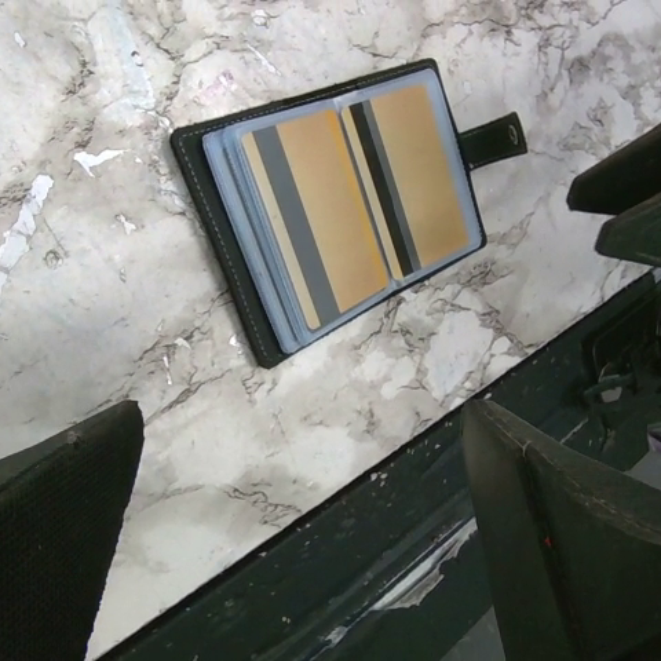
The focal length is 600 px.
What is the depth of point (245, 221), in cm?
24.3
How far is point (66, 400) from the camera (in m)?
0.218
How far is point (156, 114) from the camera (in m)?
0.232
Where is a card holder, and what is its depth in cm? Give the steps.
Position in the image: (327, 179)
Edges: (327, 88), (405, 286)
Span in pixels = √((405 - 327)² + (286 - 88)²) = 213 px
True span ≈ 10.0 cm
Distance = focal length · true span / span in pixels = 600 · 10.0 / 213 = 28.2 cm
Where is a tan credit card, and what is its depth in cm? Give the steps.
Position in the image: (298, 159)
Edges: (286, 121), (349, 309)
Span in pixels = √((349 - 286)² + (309 - 121)²) = 198 px
True span ≈ 8.6 cm
Distance = focal length · true span / span in pixels = 600 · 8.6 / 198 = 26.1 cm
